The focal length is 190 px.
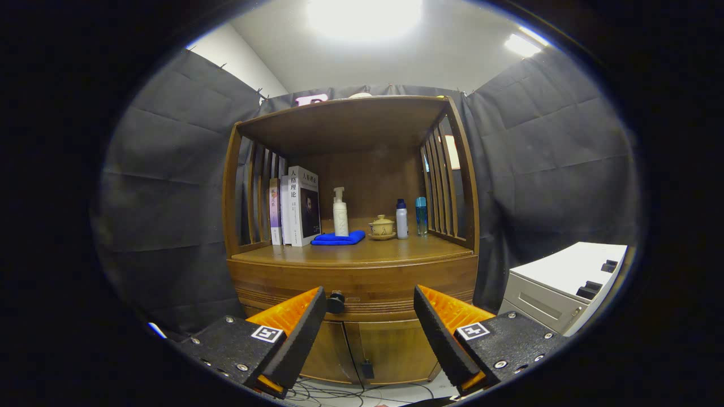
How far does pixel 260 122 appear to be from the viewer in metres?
0.347

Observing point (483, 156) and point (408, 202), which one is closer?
point (408, 202)

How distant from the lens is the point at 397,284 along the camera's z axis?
0.925ft

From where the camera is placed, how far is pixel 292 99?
1.355 meters

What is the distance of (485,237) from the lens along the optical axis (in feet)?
3.641

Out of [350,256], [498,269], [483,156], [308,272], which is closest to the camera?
[308,272]

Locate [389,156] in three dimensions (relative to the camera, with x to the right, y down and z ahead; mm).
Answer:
(86, -230, 657)

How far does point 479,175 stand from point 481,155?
189mm

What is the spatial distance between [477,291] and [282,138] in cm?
155.9

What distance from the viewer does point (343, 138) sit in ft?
1.729

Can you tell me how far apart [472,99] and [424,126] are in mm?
1427

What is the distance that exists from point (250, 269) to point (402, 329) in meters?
0.320

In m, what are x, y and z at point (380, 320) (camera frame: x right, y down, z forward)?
(0.024, 0.223, 0.276)

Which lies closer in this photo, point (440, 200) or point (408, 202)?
point (440, 200)

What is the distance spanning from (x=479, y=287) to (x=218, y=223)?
1.752m

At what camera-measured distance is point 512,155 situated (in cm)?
89.9

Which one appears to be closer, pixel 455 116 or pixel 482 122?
pixel 455 116

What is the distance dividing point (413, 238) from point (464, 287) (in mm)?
258

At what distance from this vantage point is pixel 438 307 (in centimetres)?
10.2

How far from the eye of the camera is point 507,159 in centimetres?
94.5

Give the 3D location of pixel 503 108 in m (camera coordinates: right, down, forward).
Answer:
(1.040, -0.897, 0.886)

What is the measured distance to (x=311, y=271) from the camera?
29.1cm

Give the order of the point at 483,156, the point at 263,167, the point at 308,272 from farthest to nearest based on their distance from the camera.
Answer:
1. the point at 483,156
2. the point at 263,167
3. the point at 308,272
